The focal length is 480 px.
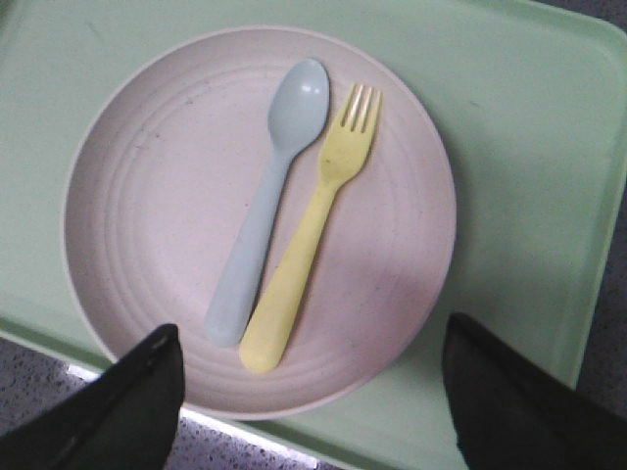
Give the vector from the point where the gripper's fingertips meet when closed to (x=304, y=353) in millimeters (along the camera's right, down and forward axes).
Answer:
(-6, 35, 131)

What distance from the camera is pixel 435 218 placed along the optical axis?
24.4 cm

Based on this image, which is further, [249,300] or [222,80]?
[222,80]

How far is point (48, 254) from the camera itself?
10.71 inches

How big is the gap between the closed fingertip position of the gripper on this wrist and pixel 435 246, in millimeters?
138

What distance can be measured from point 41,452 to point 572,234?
0.263 meters

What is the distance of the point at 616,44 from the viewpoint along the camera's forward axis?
270 mm

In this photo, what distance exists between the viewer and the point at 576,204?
262 millimetres

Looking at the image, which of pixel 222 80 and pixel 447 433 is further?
pixel 222 80

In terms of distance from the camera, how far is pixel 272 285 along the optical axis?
0.254 metres

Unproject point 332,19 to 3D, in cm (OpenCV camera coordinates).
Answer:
(1.3, -12.1, 28.8)

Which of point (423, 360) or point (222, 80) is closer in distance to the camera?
point (423, 360)

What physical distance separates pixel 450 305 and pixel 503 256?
0.039m

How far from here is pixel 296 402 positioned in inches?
8.91

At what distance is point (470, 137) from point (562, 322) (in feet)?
0.357

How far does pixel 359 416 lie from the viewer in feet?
0.816

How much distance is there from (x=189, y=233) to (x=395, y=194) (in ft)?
0.378

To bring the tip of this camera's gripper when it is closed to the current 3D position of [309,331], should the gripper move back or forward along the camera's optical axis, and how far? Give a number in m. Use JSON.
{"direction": "forward", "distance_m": 0.137}

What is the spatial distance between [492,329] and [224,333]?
13.9 cm

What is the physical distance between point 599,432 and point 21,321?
282mm

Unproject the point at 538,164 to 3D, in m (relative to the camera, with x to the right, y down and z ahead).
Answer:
(0.125, -0.032, 0.267)

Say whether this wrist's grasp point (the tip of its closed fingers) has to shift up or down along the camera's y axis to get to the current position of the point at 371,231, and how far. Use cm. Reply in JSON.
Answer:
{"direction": "up", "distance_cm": 2.8}

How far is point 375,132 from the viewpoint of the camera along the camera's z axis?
10.55 inches

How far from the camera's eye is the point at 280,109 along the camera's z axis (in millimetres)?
270

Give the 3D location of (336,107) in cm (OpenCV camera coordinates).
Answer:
(1.5, -6.6, 27.2)
